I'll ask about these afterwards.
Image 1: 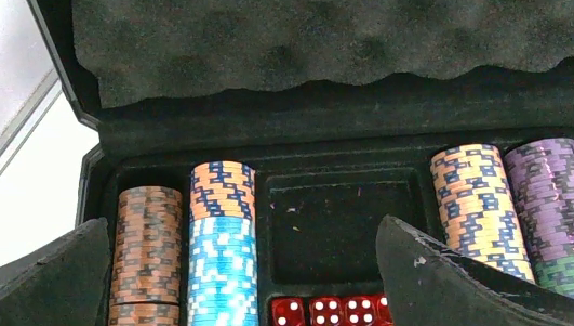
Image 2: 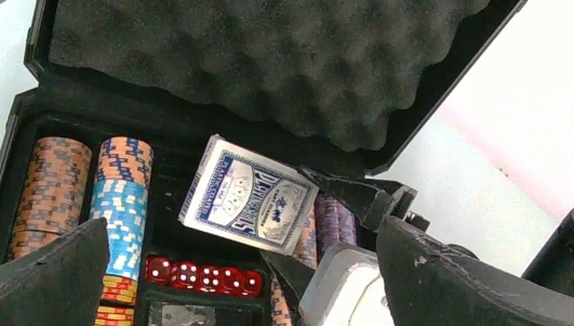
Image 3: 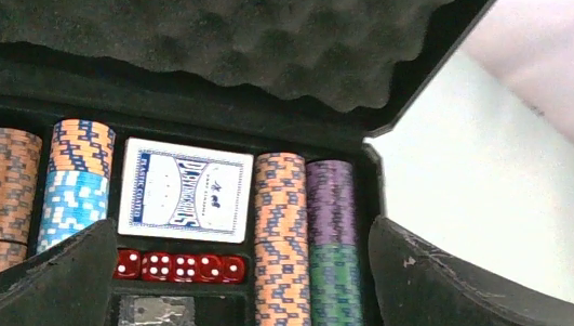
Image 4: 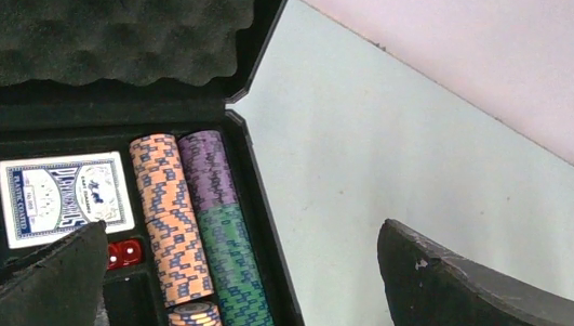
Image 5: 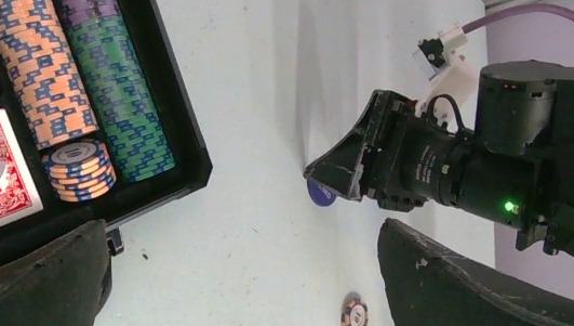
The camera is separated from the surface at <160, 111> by 326 mm.
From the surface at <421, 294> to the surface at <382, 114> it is 303 mm.
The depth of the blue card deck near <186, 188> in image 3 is 328 mm.
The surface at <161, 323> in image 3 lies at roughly 313 mm from the camera.
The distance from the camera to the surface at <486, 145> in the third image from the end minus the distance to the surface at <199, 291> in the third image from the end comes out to 225 mm.
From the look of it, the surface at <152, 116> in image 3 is 320 mm from the camera.
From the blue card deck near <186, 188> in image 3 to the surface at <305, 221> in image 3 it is 93 mm.
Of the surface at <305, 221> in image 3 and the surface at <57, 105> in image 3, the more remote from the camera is the surface at <305, 221> in image 3.
